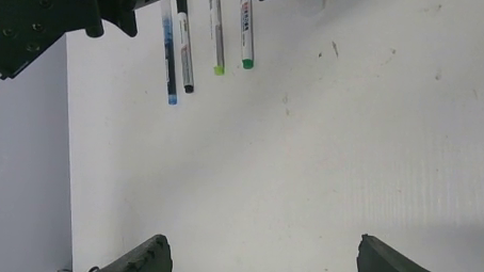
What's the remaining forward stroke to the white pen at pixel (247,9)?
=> 0.34 meters
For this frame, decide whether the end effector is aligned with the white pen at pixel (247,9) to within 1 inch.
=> no
